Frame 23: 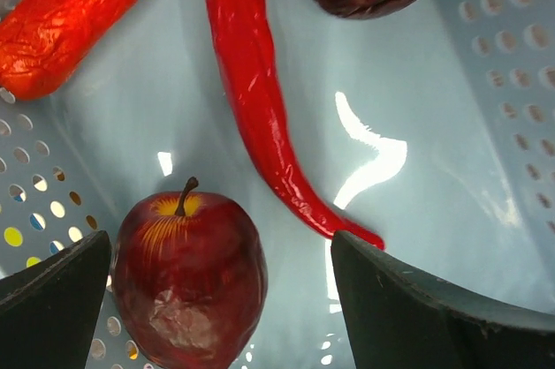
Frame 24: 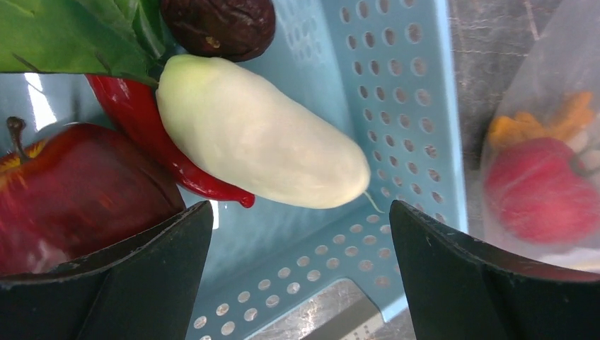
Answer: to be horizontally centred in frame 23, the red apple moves right.
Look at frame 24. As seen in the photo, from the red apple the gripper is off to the left.
